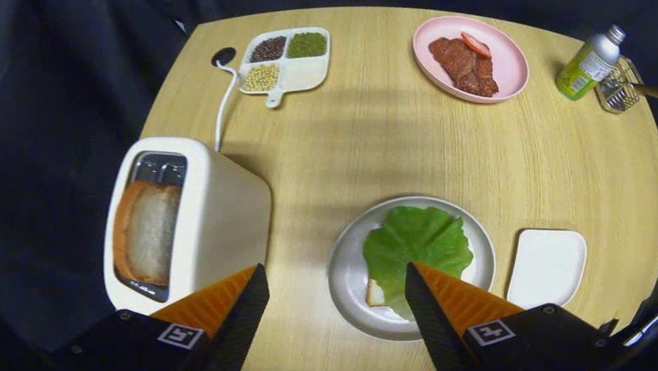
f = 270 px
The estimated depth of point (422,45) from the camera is 0.39 metres.
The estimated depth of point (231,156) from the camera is 0.40 metres.
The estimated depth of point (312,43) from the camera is 0.43 metres.
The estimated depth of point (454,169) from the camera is 0.34 metres.
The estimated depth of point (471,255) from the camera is 0.29 metres.
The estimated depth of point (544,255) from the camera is 0.28 metres.
